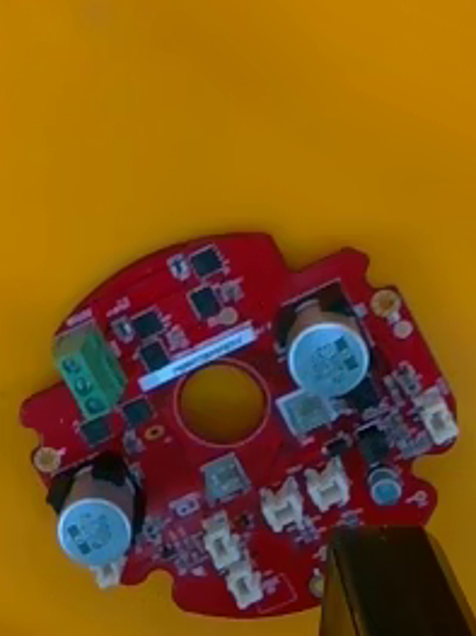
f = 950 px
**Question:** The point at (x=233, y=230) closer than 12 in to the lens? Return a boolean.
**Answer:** True

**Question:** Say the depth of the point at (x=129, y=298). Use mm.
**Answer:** Approximately 210 mm

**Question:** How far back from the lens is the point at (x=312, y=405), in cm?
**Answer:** Approximately 21.9 cm

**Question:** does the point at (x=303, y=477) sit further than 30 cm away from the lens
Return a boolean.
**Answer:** False

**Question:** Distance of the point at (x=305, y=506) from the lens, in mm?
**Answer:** Approximately 228 mm

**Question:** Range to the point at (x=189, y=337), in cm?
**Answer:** Approximately 21.3 cm

